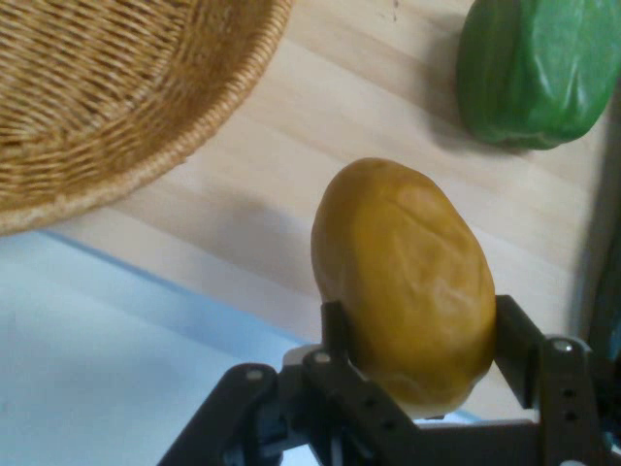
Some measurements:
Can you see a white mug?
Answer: no
Depth of the wicker basket at 107,106 from the viewer (m)? Just the number.
Answer: 0.285
How far does the camera sit from pixel 69,159 (m)? Just the number.
Answer: 0.274
Measure pixel 71,402 to the green pepper at 539,67, straight line. Give it in m. Just the number.
Answer: 0.275
Work out how far pixel 560,32 is from the camera's viewpoint. Give it in m. Just the number.
Answer: 0.276
Distance from the yellow-brown potato at 408,276 to pixel 338,103 (m)? Just the number.
Answer: 0.187
